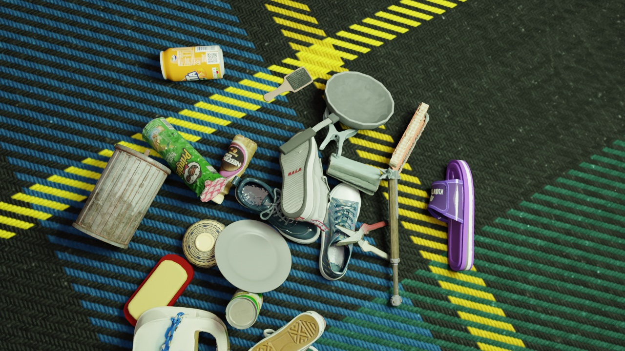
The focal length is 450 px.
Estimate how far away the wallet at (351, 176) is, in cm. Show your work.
Opposite edges: (328, 165), (379, 183)
Real size parallel to the image plane ≈ 12.9 cm
Apparent size = √((379 − 328)² + (183 − 165)²) = 54 px
Distance = focal length × real size ÷ apparent size = 450 × 12.9 ÷ 54 = 107.5 cm
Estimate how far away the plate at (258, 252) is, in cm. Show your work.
Opposite edges: (214, 256), (291, 256)
Real size parallel to the image plane ≈ 17.2 cm
Apparent size = 291 − 214 = 77 px
Distance = focal length × real size ÷ apparent size = 450 × 17.2 ÷ 77 = 100.5 cm
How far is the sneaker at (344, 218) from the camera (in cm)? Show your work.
Opposite edges: (347, 184), (328, 280)
Real size parallel to the image plane ≈ 22.7 cm
Apparent size = √((347 − 328)² + (280 − 184)²) = 98 px
Distance = focal length × real size ÷ apparent size = 450 × 22.7 ÷ 98 = 104.2 cm
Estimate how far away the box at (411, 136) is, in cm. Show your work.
Opposite edges: (428, 104), (393, 169)
Real size parallel to the image plane ≈ 18.2 cm
Apparent size = √((428 − 393)² + (169 − 104)²) = 74 px
Distance = focal length × real size ÷ apparent size = 450 × 18.2 ÷ 74 = 110.7 cm
